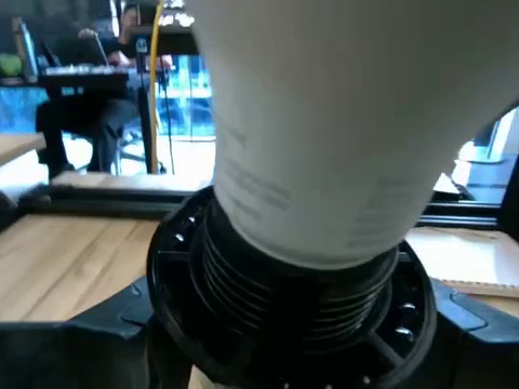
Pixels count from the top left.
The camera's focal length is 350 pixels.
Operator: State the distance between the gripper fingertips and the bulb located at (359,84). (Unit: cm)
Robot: Roughly 7.2 centimeters
